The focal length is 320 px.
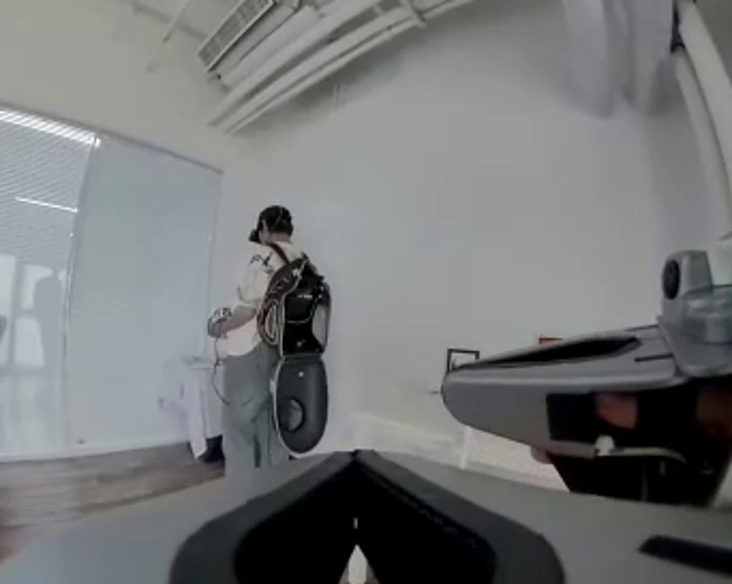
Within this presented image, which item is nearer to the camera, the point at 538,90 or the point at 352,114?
the point at 538,90

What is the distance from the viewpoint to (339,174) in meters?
2.099

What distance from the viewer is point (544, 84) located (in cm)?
129.4

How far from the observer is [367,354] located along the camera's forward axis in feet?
5.961

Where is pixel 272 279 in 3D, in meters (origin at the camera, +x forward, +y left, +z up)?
(1.448, 0.428, 0.059)

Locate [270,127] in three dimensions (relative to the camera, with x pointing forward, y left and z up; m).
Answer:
(2.727, 0.872, 1.538)

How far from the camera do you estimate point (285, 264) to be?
147.7 centimetres

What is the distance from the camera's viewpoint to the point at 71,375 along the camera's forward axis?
1681 mm

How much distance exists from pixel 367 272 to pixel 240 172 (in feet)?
5.728

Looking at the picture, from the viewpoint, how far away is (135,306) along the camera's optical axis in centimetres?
207.8

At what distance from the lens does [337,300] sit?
199.8 cm

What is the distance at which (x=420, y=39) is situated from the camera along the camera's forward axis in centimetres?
176.1

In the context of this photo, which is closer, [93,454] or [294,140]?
[93,454]

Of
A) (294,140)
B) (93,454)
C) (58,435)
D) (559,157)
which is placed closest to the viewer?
(559,157)

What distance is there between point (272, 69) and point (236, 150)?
40.82 inches

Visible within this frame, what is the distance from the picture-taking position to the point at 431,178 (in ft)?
5.440

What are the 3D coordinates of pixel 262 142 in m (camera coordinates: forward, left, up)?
(2.783, 0.965, 1.416)

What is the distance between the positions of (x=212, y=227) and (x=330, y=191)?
1.193 meters

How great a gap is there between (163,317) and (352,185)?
5.737ft

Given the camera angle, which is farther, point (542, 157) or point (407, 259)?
point (407, 259)

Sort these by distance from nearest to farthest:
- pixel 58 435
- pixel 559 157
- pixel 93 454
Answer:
pixel 559 157
pixel 58 435
pixel 93 454

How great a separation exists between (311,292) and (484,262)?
2.723 ft

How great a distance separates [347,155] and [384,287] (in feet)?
3.153
